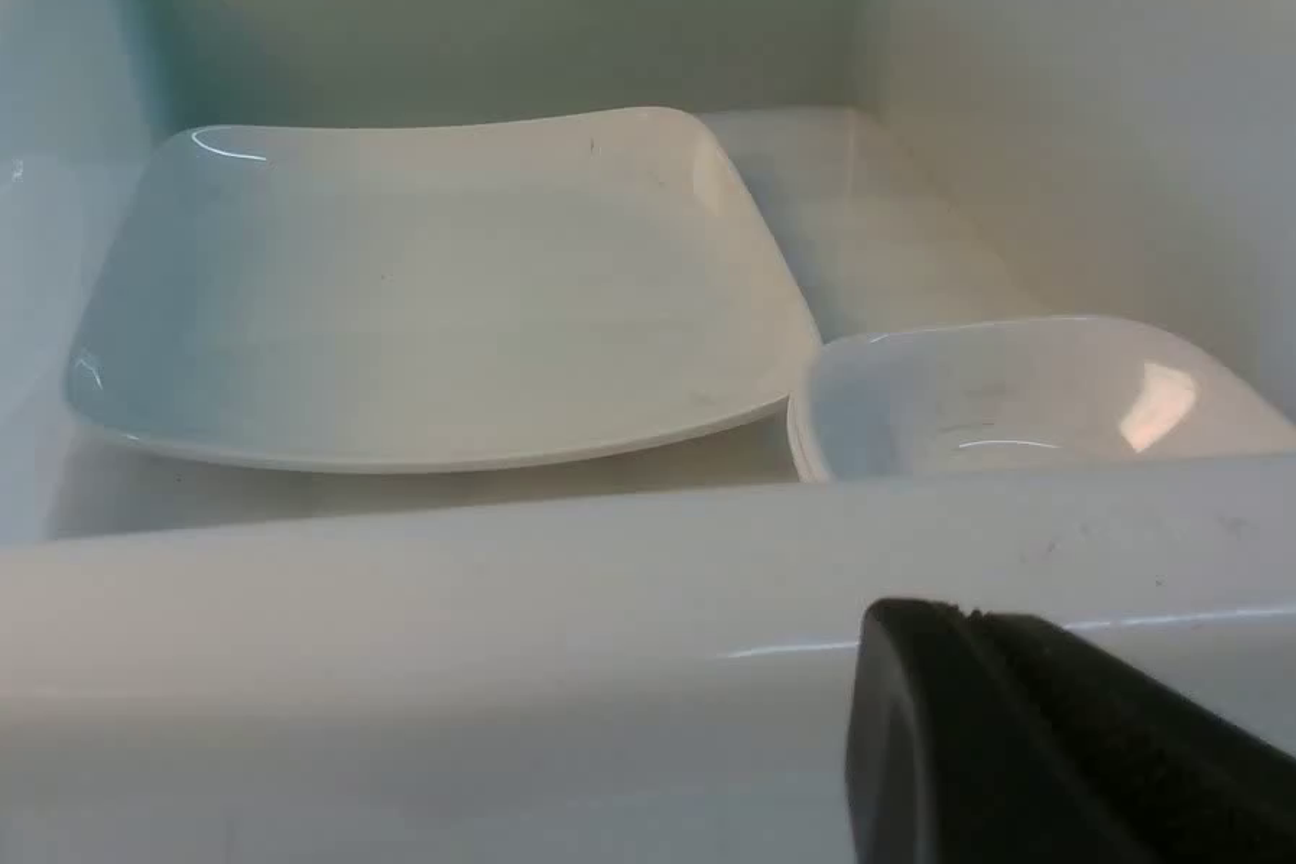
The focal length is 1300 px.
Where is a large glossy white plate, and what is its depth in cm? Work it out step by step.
Location: (425, 298)
Edges: (87, 308), (793, 279)
Apparent size = sqrt((793 - 87)**2 + (308 - 279)**2) = 707 px
Real size ~ 24.0 cm
Depth = focal length * real size / apparent size = 1300 * 24.0 / 707 = 44.1 cm
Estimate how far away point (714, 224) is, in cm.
49.7
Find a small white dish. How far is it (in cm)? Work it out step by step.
Location: (1074, 389)
Edges: (790, 408), (1239, 379)
Apparent size = sqrt((1239 - 790)**2 + (408 - 379)**2) = 450 px
Real size ~ 11.4 cm
Depth = focal length * real size / apparent size = 1300 * 11.4 / 450 = 32.9 cm
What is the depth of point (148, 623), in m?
0.139
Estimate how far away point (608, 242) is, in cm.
49.7
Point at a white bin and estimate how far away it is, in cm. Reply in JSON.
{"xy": [1035, 59], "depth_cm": 43.9}
